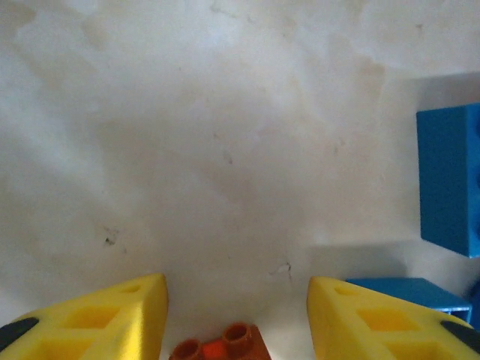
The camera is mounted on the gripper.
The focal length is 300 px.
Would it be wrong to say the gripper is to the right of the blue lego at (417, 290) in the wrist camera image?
yes
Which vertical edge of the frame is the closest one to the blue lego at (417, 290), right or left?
right
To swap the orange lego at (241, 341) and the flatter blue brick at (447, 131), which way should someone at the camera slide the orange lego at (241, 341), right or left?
right
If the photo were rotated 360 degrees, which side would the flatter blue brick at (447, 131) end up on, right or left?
right
